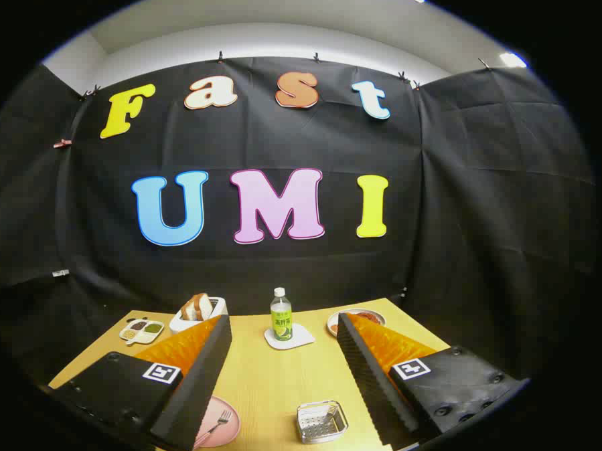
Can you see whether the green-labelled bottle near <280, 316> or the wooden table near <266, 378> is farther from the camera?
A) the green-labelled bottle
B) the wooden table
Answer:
A
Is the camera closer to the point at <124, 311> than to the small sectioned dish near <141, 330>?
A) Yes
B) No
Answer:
B
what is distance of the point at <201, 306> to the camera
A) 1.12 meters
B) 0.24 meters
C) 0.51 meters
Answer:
C
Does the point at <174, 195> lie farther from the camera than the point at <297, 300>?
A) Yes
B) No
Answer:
B
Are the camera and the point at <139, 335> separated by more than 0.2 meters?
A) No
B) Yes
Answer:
B
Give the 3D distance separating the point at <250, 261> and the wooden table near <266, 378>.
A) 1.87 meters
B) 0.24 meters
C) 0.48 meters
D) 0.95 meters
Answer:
C
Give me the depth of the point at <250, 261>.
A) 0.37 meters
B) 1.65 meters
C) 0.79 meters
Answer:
C
